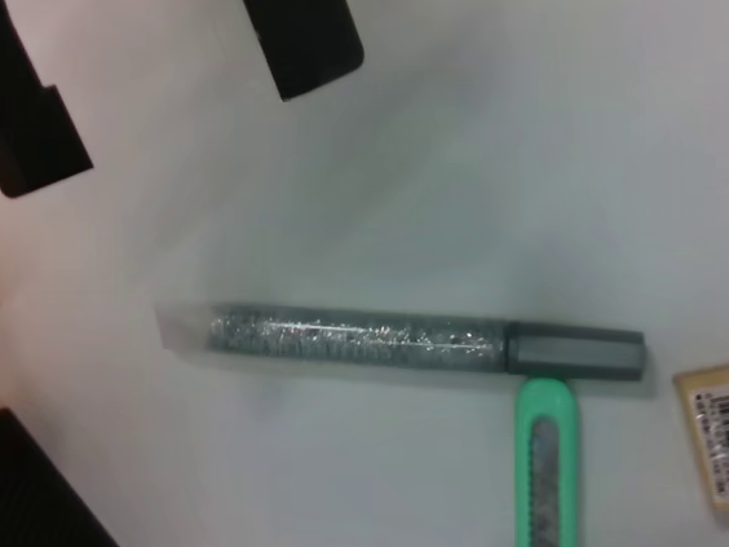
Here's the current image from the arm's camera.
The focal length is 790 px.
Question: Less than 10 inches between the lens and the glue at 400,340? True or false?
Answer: true

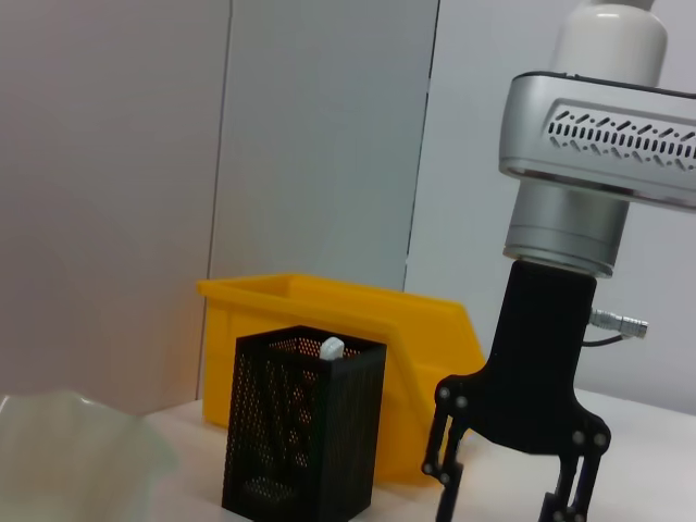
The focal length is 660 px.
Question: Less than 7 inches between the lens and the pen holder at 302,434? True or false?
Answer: false

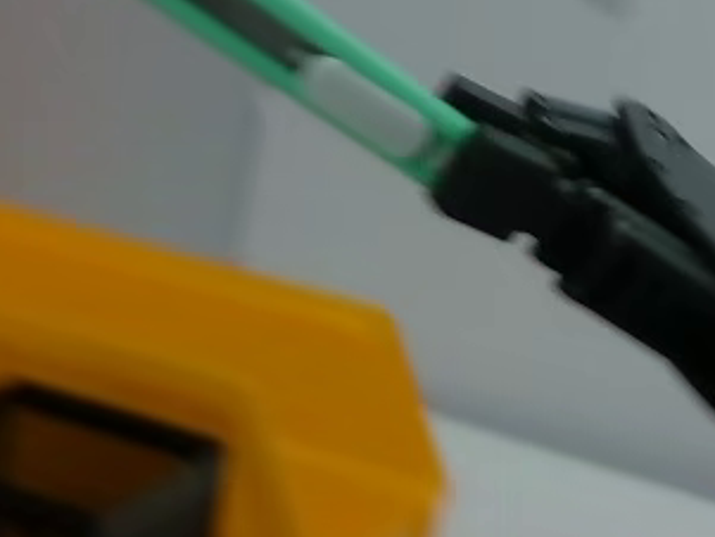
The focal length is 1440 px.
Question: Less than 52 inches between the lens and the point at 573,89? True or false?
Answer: true

